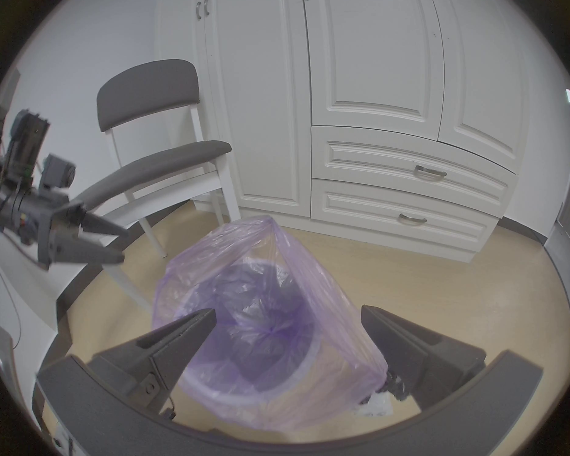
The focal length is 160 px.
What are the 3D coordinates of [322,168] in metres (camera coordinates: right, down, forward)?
(0.132, -0.207, 0.523)

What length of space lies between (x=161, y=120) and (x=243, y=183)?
63.7 centimetres

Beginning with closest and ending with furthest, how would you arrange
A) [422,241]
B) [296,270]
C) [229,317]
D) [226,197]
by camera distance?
[296,270]
[229,317]
[226,197]
[422,241]

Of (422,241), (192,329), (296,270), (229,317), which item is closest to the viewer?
(192,329)

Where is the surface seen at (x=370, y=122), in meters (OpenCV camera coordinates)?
(0.251, -0.311, 0.377)

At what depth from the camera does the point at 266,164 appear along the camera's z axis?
1.975 ft

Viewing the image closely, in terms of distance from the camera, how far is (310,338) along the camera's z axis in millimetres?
177

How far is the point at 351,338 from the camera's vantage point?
15.2cm

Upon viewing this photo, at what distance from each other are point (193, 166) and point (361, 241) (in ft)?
2.155

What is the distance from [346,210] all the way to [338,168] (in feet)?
0.557

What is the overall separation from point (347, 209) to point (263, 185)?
361 millimetres

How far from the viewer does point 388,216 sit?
525mm

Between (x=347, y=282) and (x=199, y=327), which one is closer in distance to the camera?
(x=199, y=327)

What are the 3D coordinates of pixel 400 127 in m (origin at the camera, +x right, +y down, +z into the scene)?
(0.334, -0.293, 0.348)

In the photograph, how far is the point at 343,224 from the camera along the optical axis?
632 mm

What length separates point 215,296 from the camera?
0.269 meters

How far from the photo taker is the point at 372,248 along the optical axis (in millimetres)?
611

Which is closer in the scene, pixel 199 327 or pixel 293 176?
pixel 199 327

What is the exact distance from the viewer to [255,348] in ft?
0.857

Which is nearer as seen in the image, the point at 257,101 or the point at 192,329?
the point at 192,329

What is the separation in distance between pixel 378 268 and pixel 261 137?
657mm

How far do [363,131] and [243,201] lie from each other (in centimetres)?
60.0

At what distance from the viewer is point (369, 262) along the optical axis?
0.558 metres
